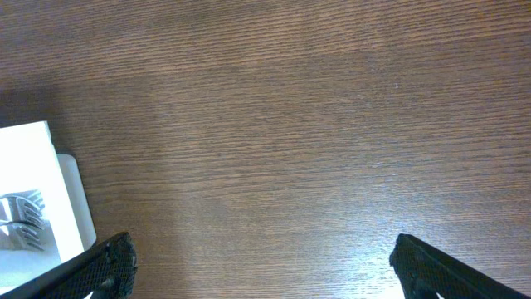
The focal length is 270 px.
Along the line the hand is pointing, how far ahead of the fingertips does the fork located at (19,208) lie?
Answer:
114 millimeters
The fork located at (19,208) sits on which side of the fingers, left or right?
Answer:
left
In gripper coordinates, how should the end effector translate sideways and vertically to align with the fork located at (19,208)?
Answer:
left 211 millimeters / down 72 millimeters
